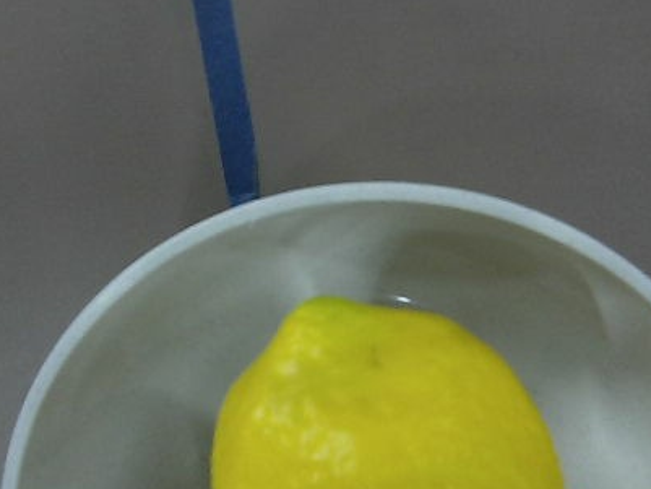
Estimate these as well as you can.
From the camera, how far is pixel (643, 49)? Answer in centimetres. Pixel (643, 49) sits 19.4 cm from the camera.
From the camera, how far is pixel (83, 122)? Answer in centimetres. Pixel (83, 122) sits 20.7 cm from the camera.
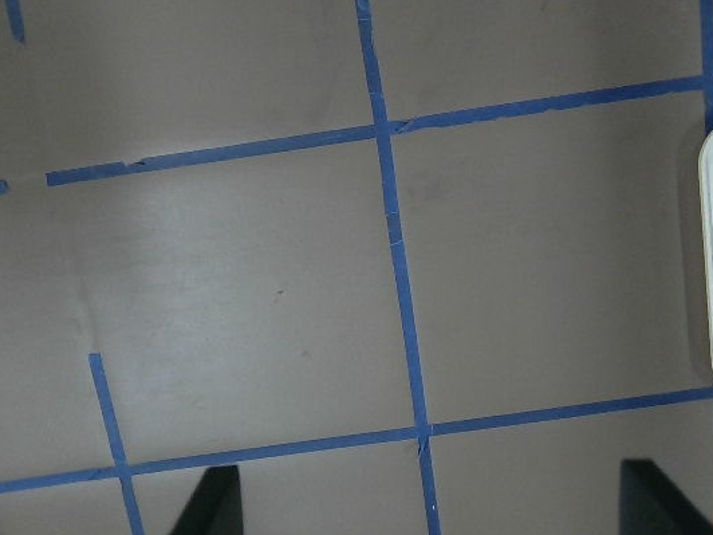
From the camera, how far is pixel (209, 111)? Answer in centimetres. Pixel (209, 111) sits 45.3 cm from the camera.
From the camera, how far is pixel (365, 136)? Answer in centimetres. Pixel (365, 136) sits 45.2 cm from the camera.
